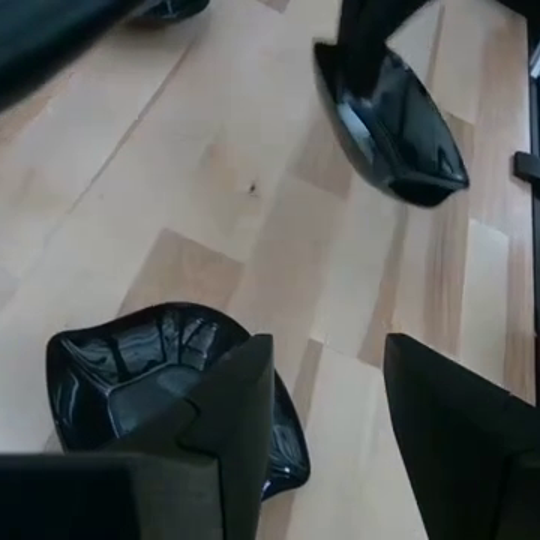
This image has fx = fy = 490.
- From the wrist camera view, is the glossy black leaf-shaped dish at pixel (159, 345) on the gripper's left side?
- yes
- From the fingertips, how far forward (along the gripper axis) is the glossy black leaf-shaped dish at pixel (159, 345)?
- about 0.085 m
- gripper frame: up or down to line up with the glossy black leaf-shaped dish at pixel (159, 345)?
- down
